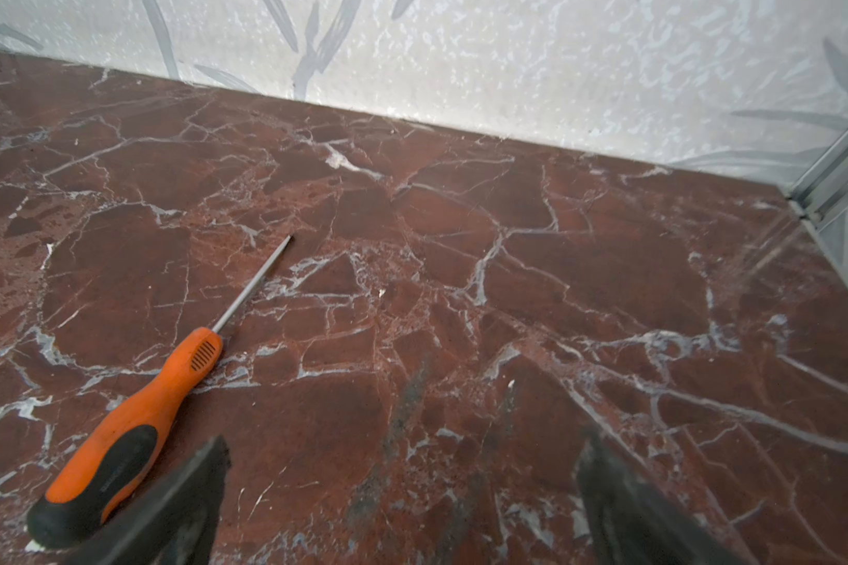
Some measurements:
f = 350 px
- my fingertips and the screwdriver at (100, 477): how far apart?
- ~15.4cm.
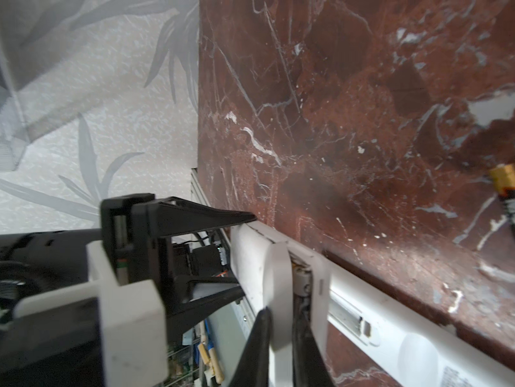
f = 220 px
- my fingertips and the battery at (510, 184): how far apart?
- ~12.2cm.
